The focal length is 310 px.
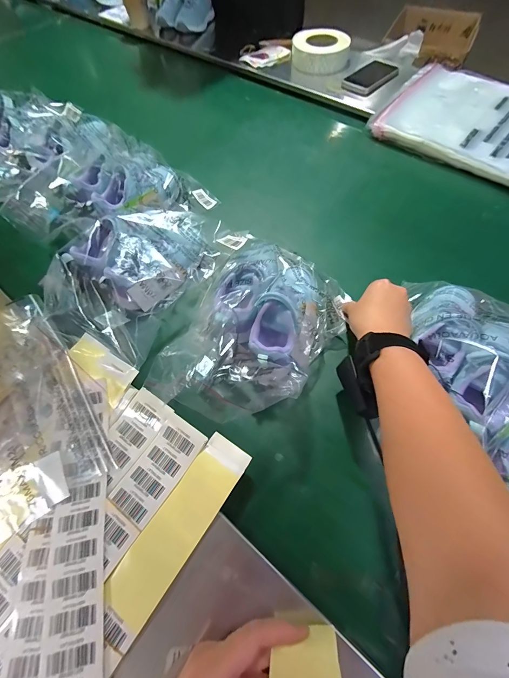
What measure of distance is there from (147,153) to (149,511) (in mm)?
611

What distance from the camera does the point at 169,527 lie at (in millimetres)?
304

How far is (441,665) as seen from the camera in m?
0.138

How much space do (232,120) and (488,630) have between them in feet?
2.833

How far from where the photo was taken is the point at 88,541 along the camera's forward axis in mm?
297

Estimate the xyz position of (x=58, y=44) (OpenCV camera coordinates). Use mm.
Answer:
(-639, -958, 1002)

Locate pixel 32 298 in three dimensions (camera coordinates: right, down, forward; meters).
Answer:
(-0.292, -0.054, 0.405)

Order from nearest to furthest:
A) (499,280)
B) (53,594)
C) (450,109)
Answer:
(53,594) < (499,280) < (450,109)

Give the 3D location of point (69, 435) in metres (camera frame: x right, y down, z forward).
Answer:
(-0.208, 0.109, 0.347)

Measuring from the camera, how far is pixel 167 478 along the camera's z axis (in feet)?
1.067

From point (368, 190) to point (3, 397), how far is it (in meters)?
0.656

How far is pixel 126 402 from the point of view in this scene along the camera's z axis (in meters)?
0.365

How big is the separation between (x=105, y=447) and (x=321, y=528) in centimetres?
25.1

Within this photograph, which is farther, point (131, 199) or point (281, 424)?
point (131, 199)

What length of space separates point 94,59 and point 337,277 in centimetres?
112.0

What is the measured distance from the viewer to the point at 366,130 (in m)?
0.662

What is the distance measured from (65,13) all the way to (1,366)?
129.6 cm

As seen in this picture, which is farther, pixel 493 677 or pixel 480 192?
pixel 480 192

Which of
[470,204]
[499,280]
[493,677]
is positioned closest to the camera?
[493,677]

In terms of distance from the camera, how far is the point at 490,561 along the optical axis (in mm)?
155

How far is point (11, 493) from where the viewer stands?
12.63 inches

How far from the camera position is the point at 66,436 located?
0.347m

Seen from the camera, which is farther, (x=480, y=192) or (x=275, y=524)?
(x=480, y=192)
